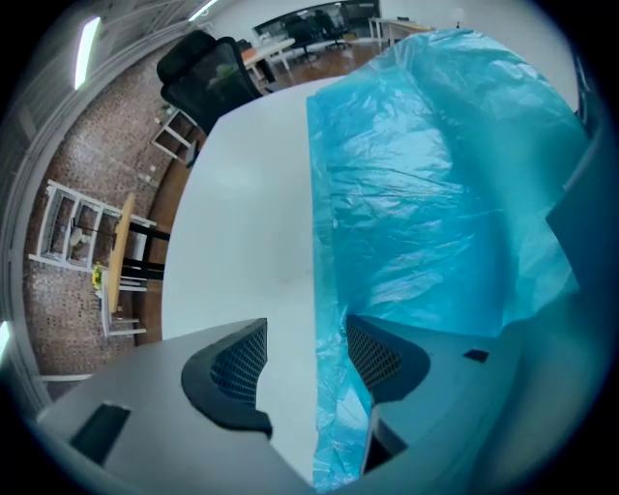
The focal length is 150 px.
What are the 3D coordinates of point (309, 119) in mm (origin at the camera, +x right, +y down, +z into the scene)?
(4, -168, 162)

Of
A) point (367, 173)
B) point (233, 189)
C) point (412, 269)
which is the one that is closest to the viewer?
point (412, 269)

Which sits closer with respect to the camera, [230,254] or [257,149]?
[230,254]

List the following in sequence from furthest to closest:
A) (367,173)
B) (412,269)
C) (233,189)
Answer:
(233,189) → (367,173) → (412,269)

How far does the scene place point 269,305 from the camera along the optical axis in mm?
122

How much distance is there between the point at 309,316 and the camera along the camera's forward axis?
0.361ft

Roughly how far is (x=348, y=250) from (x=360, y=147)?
0.10 meters

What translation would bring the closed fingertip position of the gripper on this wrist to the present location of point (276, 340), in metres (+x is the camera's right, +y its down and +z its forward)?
(-0.034, 0.031, 0.003)

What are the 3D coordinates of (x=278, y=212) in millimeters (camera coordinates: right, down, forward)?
(-27, -31, 140)

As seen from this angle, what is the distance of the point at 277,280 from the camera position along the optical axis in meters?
0.12

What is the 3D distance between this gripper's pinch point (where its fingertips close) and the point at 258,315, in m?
0.05

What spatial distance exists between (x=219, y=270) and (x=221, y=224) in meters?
0.06

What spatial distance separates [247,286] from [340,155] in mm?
154

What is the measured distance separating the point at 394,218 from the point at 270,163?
0.15 meters

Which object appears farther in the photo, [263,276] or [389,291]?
[263,276]

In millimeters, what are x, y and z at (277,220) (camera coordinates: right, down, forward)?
(-28, -22, 138)

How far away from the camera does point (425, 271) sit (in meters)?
0.09

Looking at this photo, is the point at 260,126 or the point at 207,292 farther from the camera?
the point at 260,126

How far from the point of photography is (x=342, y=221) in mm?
111

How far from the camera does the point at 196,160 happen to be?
0.770 feet

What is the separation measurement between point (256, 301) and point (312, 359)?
0.07 m

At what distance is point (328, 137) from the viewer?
0.423ft

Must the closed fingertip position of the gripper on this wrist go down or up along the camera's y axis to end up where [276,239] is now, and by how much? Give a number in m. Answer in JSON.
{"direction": "up", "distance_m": 0.058}

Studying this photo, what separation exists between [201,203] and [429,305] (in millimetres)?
289

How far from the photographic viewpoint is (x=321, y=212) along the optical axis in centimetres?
12.1

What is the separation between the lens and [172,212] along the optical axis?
1.73 m

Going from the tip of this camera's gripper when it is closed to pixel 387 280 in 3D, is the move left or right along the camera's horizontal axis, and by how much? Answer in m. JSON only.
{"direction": "right", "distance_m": 0.051}
